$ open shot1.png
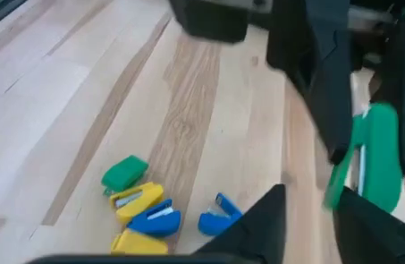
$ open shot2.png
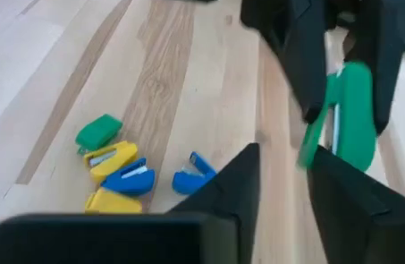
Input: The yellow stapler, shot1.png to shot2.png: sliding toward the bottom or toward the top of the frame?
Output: Toward the top
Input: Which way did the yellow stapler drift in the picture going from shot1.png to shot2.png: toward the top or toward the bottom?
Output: Toward the top
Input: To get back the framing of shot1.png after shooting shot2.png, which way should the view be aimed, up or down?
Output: Up
